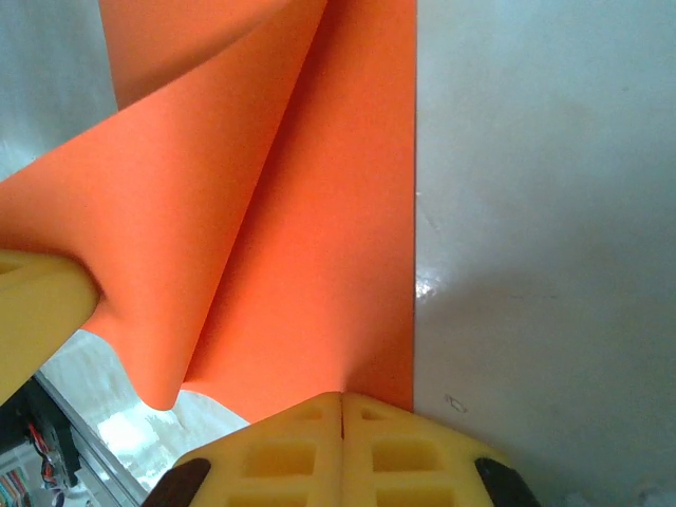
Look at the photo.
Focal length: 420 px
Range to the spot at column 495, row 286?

6.3 cm

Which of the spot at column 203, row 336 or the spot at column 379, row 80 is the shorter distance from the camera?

the spot at column 379, row 80

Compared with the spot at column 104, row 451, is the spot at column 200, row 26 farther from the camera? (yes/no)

no

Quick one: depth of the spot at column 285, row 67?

6.5 cm

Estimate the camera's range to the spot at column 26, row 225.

8.4 cm

